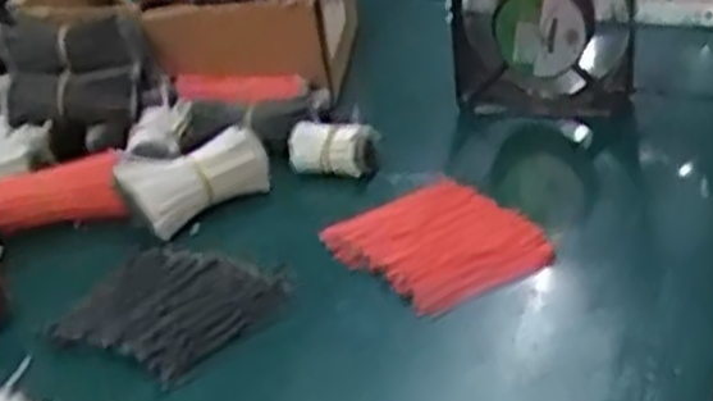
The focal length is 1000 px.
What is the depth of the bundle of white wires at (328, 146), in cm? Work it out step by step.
Endpoints: (287, 144), (375, 151)
Real size ~ 5.6 cm
Apparent size = sqrt((375 - 287)**2 + (151 - 144)**2) = 88 px
Depth = focal length * real size / apparent size = 1000 * 5.6 / 88 = 63.6 cm
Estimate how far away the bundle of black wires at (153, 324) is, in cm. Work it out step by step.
Endpoints: (49, 336), (286, 286)
Real size ~ 12.9 cm
Apparent size = sqrt((286 - 49)**2 + (336 - 286)**2) = 242 px
Depth = focal length * real size / apparent size = 1000 * 12.9 / 242 = 53.3 cm
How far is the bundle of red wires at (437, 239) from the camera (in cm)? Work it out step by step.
Endpoints: (319, 234), (553, 258)
Real size ~ 13.3 cm
Apparent size = sqrt((553 - 319)**2 + (258 - 234)**2) = 235 px
Depth = focal length * real size / apparent size = 1000 * 13.3 / 235 = 56.6 cm
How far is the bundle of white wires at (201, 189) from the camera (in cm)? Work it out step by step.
Endpoints: (130, 207), (262, 142)
Real size ~ 9.0 cm
Apparent size = sqrt((262 - 130)**2 + (207 - 142)**2) = 147 px
Depth = focal length * real size / apparent size = 1000 * 9.0 / 147 = 61.2 cm
